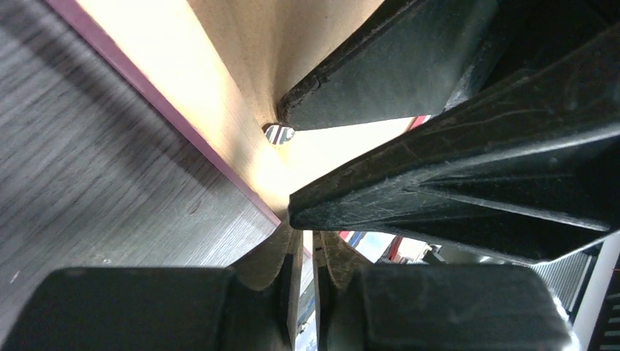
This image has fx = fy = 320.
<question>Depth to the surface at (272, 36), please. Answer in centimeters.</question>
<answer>~9.4 centimeters</answer>
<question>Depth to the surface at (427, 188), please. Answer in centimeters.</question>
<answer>~7.7 centimeters</answer>
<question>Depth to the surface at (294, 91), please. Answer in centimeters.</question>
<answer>~10.5 centimeters</answer>
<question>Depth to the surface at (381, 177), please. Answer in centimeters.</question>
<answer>~7.3 centimeters</answer>
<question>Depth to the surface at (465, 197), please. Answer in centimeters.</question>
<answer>~7.9 centimeters</answer>
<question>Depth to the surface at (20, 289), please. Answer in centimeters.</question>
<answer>~7.8 centimeters</answer>
